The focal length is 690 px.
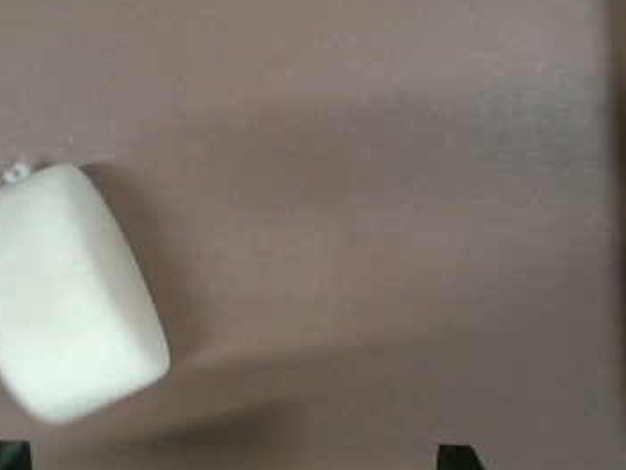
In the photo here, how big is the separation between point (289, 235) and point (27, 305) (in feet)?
0.26

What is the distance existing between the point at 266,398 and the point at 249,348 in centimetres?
1.6

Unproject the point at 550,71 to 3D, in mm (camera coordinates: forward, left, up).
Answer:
(213, -72, 50)

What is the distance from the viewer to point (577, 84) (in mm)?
214

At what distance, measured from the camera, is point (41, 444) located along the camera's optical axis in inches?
7.81

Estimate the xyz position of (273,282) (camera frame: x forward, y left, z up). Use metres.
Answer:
(0.205, 0.012, -0.014)

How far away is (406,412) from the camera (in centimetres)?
21.3

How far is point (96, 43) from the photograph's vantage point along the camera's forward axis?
0.19 m

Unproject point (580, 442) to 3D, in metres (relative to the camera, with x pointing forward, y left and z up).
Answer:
(0.221, -0.084, -0.065)

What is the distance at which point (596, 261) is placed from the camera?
21.8 cm

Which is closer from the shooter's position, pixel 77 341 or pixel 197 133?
pixel 77 341

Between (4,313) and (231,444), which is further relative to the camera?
(231,444)

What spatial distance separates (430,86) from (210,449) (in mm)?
127

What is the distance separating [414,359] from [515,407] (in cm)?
3.6

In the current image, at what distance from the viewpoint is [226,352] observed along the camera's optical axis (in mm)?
204

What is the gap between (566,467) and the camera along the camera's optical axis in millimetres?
221

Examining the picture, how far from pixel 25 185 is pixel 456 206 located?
123mm

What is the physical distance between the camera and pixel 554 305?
0.712 feet

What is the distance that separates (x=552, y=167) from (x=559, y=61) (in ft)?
0.11

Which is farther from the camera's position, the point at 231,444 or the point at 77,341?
the point at 231,444

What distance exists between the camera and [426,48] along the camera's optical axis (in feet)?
0.68
